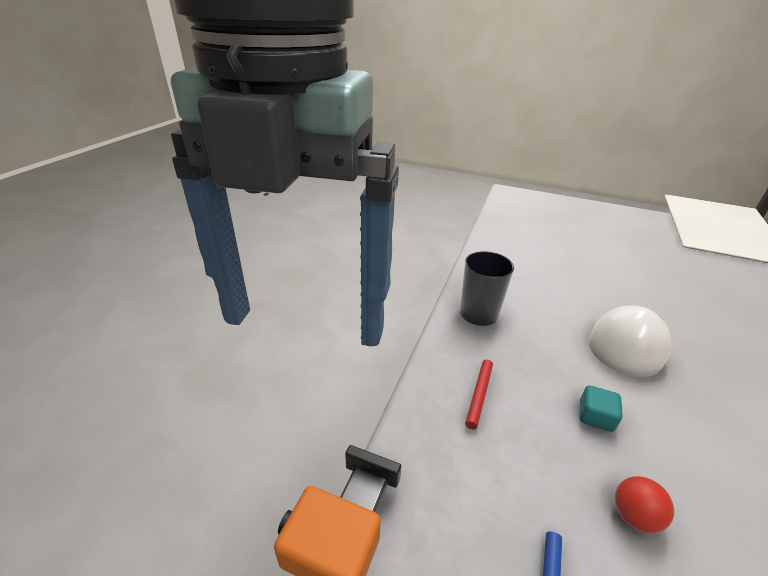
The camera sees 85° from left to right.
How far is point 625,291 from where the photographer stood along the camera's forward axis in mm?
884

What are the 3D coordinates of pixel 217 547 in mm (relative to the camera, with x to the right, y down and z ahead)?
(-469, 731, 1174)

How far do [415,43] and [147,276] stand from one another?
2.485 metres

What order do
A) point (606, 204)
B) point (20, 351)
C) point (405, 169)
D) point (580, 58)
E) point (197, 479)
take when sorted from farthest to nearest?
point (405, 169)
point (580, 58)
point (20, 351)
point (197, 479)
point (606, 204)

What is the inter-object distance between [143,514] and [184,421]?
324mm

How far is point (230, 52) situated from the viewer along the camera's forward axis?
149mm

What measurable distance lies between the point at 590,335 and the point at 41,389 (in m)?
1.908

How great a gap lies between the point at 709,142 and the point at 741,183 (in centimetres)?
37.5

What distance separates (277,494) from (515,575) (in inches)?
40.28

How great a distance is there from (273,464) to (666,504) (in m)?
1.187

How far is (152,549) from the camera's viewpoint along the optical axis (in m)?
1.165

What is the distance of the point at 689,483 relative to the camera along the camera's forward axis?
544 millimetres

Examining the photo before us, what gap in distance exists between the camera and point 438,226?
2746 millimetres

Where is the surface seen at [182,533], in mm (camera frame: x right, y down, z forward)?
(-580, 707, 1201)

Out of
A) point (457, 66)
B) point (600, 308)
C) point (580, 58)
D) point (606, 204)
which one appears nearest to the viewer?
point (600, 308)

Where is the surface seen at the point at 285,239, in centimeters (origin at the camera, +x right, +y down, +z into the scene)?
(-60.4, -29.7, 255.6)

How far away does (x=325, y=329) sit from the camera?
191.3 centimetres

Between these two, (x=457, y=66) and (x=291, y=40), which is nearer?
(x=291, y=40)

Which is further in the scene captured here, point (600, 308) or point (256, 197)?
point (256, 197)

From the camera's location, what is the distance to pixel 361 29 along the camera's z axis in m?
3.205

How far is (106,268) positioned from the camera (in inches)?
88.80

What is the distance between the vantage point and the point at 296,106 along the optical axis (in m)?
0.171

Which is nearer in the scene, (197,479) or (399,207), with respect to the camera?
(197,479)
